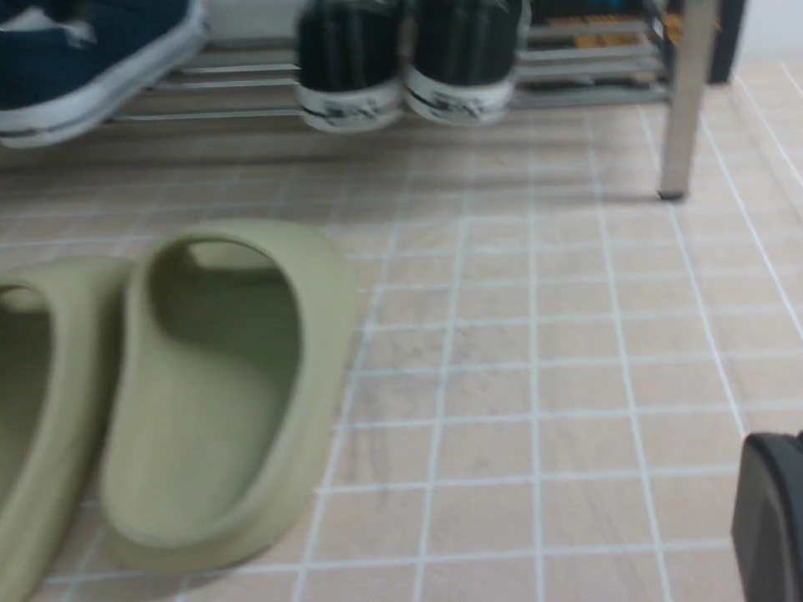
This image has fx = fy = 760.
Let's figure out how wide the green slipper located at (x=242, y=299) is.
98 mm
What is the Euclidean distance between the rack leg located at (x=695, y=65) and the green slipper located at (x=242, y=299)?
315 mm
